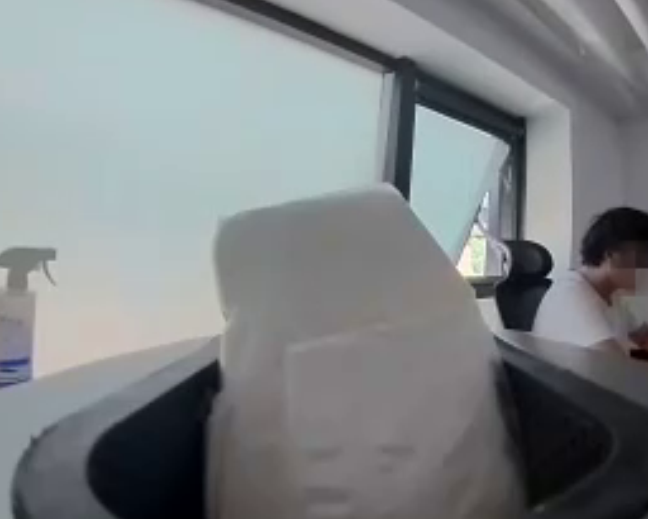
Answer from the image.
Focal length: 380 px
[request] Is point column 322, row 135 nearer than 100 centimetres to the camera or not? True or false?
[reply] False
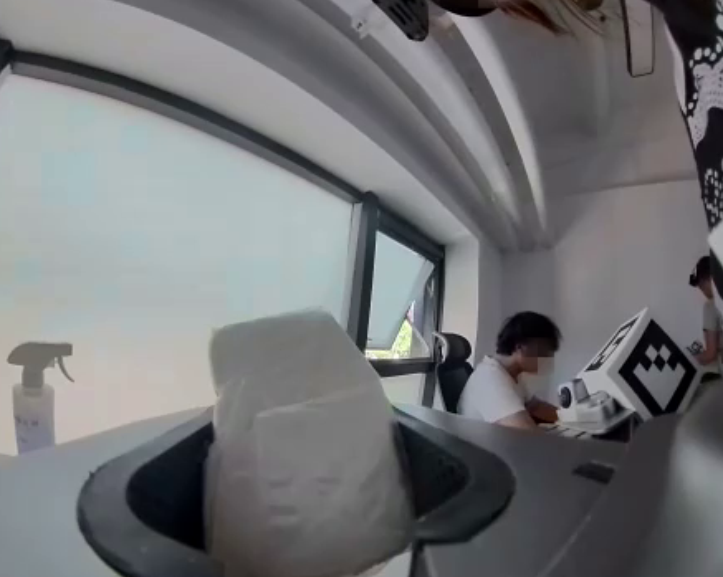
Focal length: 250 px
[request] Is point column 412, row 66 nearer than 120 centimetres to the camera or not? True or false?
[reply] True
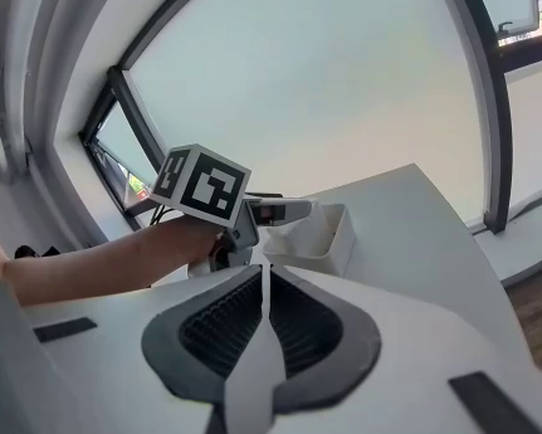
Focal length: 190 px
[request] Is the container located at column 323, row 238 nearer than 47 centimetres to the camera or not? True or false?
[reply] True
